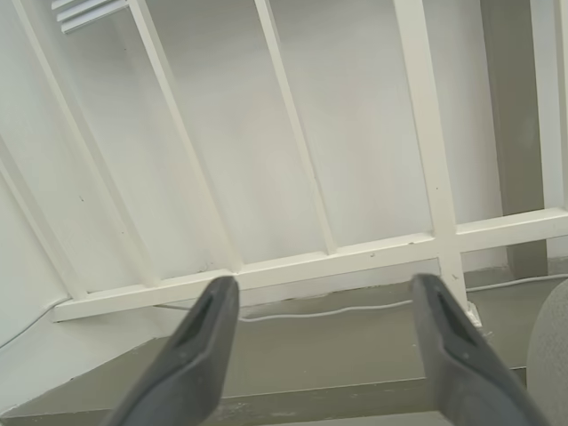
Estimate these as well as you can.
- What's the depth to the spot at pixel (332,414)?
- about 72.8 centimetres
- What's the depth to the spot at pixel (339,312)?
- about 91.7 centimetres
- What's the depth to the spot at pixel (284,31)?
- about 90.7 centimetres
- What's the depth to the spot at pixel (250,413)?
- about 77.1 centimetres
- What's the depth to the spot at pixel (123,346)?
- about 106.2 centimetres
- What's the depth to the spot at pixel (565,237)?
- about 85.4 centimetres
